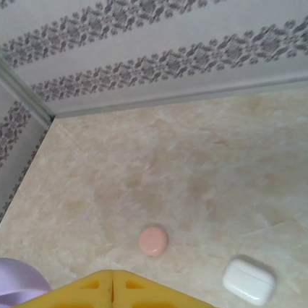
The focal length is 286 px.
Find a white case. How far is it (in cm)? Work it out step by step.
Pixel: (249, 279)
Endpoints: (239, 297), (258, 264)
Apparent size = √((258 - 239)² + (297 - 264)²) = 38 px
Physical size ≈ 4.8 cm
Distance from the camera = focal length × physical size / apparent size = 286 × 4.8 / 38 = 36.1 cm
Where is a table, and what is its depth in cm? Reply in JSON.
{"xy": [228, 181], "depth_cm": 46.6}
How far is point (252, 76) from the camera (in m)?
0.547
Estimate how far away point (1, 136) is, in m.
0.796
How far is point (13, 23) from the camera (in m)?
0.639
